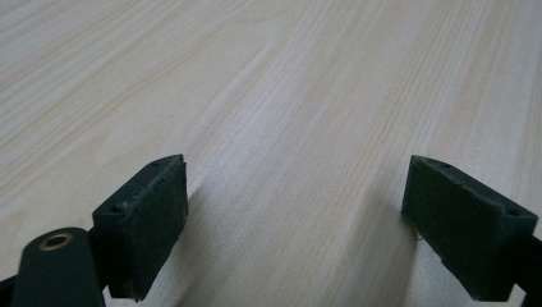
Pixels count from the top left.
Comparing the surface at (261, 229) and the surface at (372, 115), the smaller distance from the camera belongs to the surface at (261, 229).
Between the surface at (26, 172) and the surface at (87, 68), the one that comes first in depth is the surface at (26, 172).
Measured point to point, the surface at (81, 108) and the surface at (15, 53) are 0.056 m apart.
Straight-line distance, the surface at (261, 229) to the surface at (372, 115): 0.070 m.
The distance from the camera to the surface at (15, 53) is 0.141 m.
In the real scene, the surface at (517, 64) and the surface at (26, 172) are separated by 0.230 m, point to point.
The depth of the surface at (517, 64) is 0.139 m.
